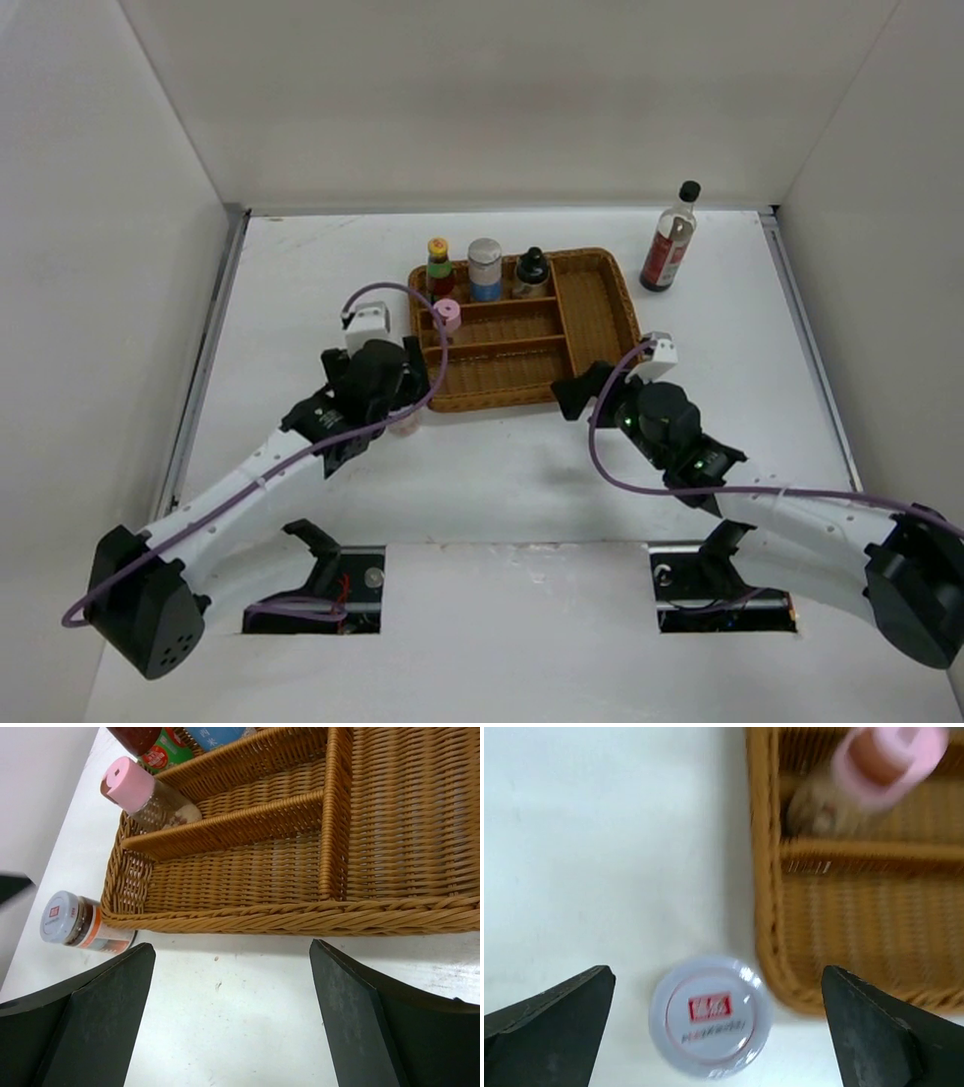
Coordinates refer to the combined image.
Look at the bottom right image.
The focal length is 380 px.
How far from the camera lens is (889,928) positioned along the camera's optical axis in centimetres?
29.4

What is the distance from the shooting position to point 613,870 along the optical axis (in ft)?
0.95

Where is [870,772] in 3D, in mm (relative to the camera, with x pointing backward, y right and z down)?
(-203, 77, -71)

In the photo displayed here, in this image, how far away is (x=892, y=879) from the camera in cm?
30.0

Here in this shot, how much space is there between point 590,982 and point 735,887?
0.590 ft

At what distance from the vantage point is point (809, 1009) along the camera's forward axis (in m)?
0.23

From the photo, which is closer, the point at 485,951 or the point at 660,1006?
the point at 660,1006

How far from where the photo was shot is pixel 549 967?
273 mm

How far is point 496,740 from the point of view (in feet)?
0.97

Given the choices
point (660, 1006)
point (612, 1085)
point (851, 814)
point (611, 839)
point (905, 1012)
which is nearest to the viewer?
point (905, 1012)

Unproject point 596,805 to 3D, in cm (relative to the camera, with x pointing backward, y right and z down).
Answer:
(-29.5, -9.7, -7.6)

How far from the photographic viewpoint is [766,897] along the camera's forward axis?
0.23 m

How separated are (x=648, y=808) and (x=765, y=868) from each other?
118 mm

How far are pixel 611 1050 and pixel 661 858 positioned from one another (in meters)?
0.14

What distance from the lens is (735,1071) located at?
18.9 cm

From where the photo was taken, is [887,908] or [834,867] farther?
[887,908]

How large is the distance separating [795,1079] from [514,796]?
0.978 feet
